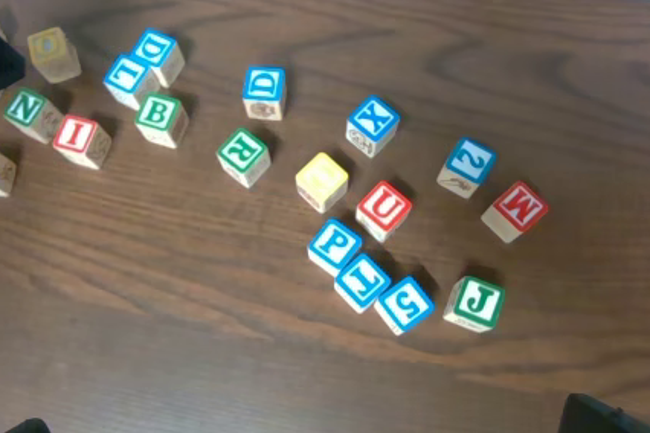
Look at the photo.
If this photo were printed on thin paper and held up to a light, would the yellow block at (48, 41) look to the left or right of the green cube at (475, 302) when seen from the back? right
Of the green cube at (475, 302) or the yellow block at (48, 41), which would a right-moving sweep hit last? the green cube
